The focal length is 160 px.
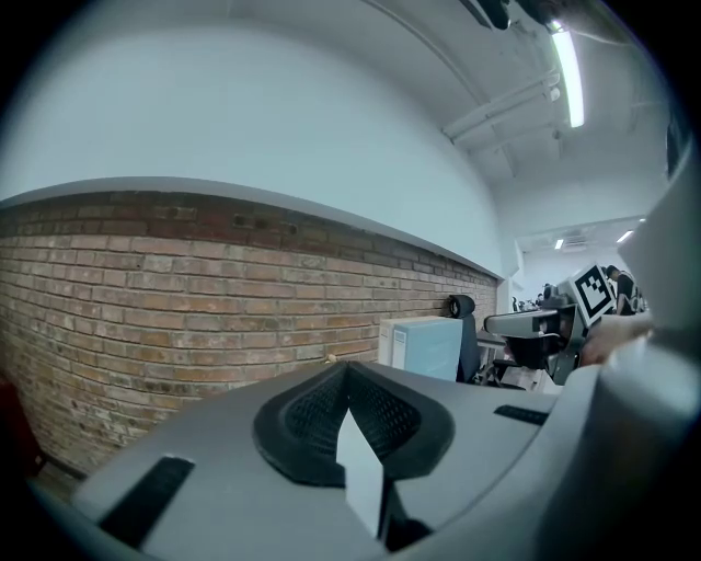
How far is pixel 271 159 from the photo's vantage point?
421mm

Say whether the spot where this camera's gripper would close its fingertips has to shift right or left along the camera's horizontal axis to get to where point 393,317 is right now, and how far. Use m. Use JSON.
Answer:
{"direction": "right", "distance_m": 0.240}

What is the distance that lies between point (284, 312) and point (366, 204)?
1.668 ft

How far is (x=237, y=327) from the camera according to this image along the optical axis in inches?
18.79

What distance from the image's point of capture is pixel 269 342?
0.527 metres

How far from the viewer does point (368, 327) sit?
746 mm

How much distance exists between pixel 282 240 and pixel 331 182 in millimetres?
273

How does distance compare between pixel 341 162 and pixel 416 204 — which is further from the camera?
pixel 416 204

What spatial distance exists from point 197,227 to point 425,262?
116.9cm

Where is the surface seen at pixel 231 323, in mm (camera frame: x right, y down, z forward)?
(-374, 141, 469)

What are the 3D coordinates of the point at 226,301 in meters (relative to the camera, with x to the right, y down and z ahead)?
(-0.389, 0.069, 0.467)

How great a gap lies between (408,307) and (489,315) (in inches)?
73.85

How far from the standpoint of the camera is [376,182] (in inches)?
25.22

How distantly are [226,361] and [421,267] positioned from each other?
1.080 meters

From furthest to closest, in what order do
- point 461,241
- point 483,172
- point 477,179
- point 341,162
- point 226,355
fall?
1. point 483,172
2. point 477,179
3. point 461,241
4. point 341,162
5. point 226,355

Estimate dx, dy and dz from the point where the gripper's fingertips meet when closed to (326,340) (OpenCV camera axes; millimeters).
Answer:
(-85, 185, 527)

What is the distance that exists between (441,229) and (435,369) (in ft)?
2.720

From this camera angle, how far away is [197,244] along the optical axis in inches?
16.74

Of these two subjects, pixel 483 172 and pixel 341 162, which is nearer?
pixel 341 162

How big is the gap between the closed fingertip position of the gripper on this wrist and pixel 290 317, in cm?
51.4

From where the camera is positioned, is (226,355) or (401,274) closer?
(226,355)

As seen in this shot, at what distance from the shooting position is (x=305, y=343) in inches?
23.27

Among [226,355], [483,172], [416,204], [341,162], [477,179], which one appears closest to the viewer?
[226,355]

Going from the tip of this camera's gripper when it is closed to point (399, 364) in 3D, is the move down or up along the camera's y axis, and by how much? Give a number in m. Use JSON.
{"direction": "down", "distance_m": 0.157}

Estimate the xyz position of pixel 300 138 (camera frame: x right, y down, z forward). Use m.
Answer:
(-0.162, -0.509, 0.472)

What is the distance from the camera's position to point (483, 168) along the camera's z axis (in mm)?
1860

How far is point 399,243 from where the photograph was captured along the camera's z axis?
0.890 metres
